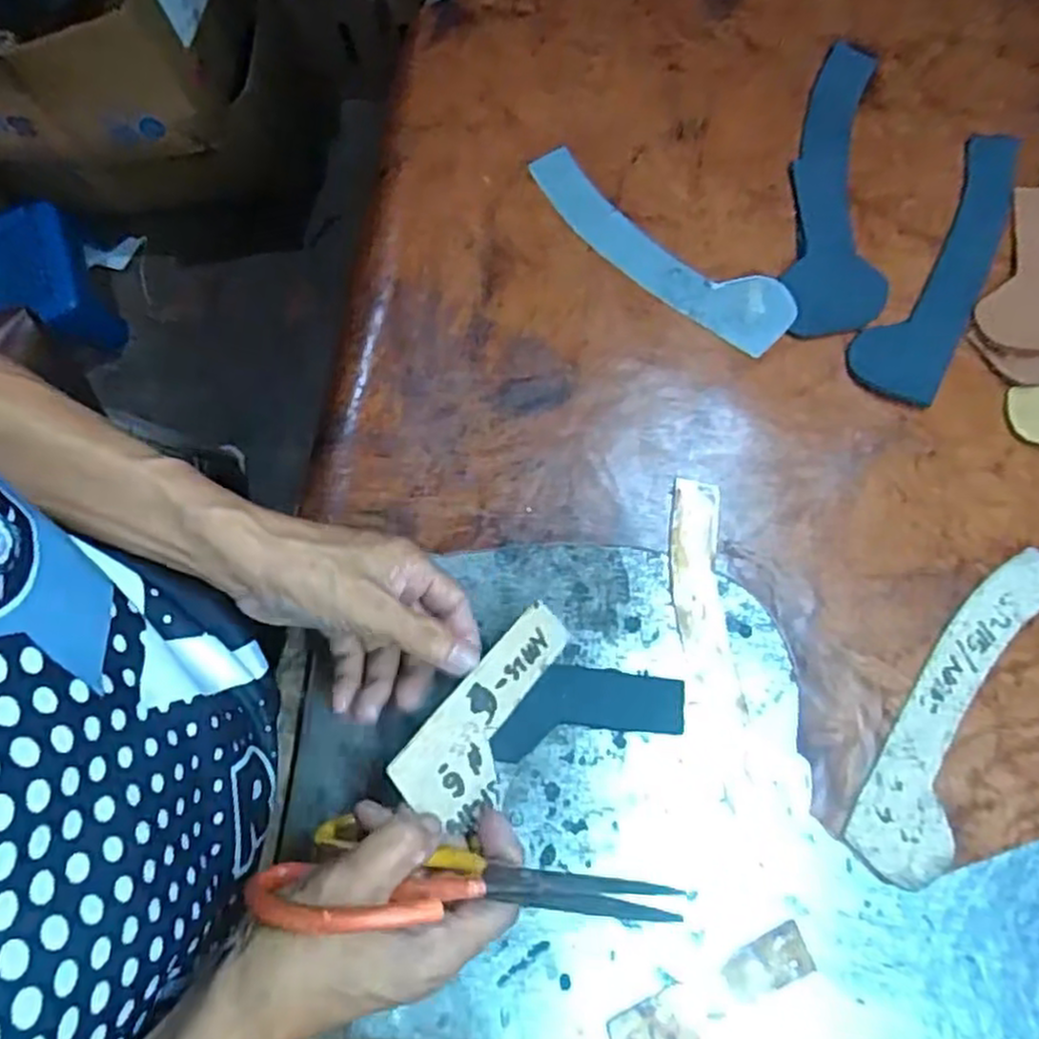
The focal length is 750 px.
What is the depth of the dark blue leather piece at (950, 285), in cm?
48.8
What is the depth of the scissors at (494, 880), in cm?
33.1
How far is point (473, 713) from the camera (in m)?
0.388
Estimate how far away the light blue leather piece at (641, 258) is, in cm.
50.0
